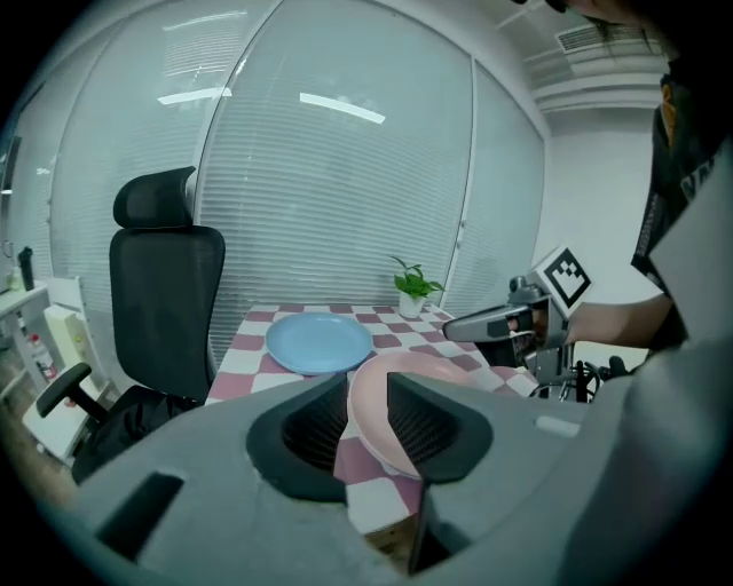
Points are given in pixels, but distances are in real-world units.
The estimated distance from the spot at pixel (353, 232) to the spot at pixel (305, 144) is 36.1 cm.
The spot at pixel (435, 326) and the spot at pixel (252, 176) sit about 82.8 cm from each other.
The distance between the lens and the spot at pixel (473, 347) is 49.0 cm.
